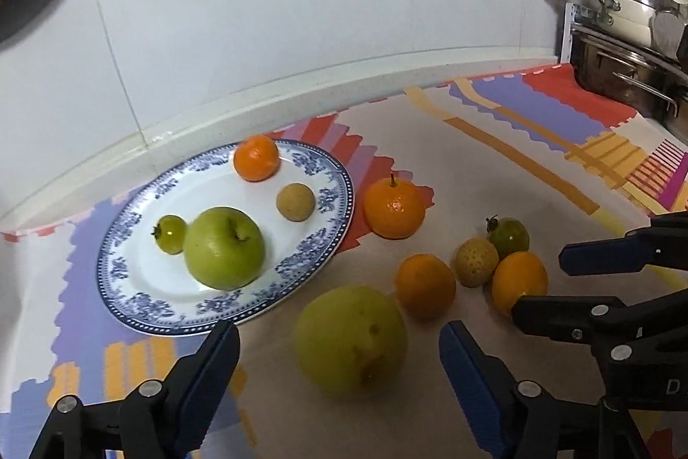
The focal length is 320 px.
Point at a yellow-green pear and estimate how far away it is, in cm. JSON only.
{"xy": [351, 339], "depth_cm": 11.5}
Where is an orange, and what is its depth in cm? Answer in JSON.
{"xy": [255, 157], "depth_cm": 25.8}
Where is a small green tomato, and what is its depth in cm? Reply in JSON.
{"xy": [171, 234], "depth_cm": 20.9}
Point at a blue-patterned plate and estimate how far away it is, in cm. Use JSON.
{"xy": [322, 220], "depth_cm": 21.7}
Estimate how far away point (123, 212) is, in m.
0.26
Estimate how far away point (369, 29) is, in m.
0.32
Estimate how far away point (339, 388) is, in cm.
11.2
